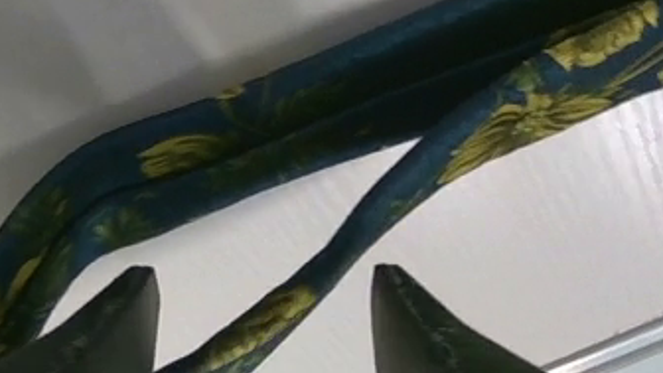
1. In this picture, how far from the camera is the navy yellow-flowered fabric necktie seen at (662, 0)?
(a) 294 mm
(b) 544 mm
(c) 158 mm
(c) 158 mm
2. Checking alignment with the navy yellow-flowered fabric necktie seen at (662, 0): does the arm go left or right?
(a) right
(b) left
(a) right
